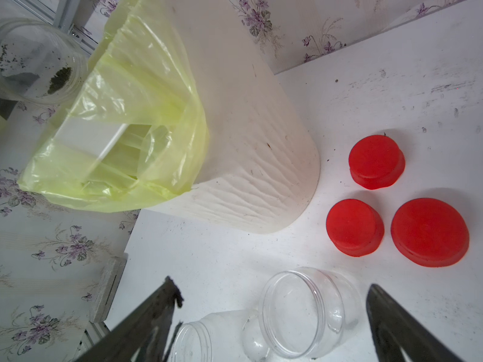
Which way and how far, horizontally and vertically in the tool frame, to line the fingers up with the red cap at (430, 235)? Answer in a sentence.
The gripper should go 170 millimeters to the right and 58 millimeters down.

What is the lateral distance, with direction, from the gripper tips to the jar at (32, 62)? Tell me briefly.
Should be 246 millimeters to the left.

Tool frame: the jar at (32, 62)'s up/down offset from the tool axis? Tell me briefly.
Target offset 96 millimeters up.

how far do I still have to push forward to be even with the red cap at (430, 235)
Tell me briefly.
About 107 millimeters.

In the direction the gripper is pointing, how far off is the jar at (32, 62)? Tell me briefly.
Estimated 173 millimeters.

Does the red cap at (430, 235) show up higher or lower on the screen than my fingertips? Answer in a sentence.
In the picture, the red cap at (430, 235) appears higher than the fingertips.

